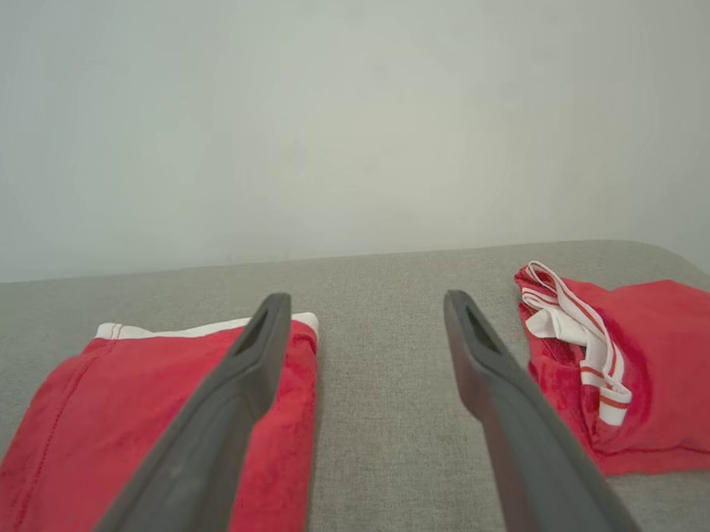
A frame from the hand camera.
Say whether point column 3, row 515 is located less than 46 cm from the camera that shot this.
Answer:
yep
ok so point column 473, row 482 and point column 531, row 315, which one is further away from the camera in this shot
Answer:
point column 531, row 315
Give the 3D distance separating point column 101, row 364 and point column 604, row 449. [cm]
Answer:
31.2 cm or so.
